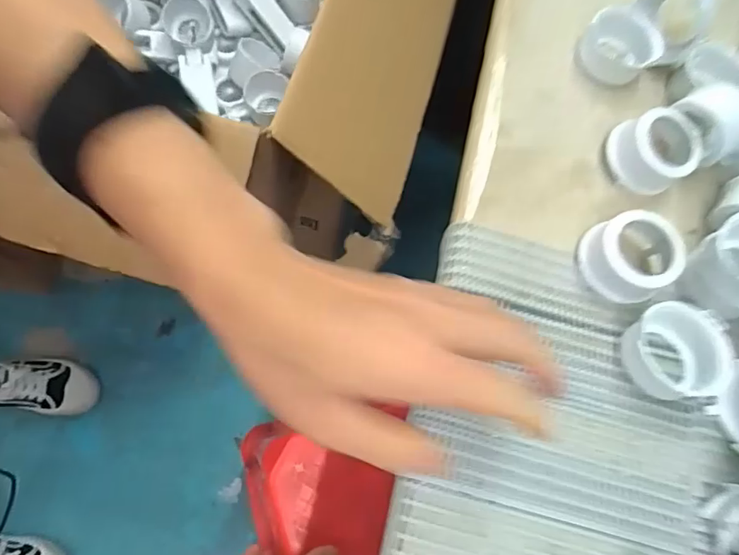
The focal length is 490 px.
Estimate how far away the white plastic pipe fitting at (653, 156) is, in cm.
32.7
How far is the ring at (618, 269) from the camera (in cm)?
29.5
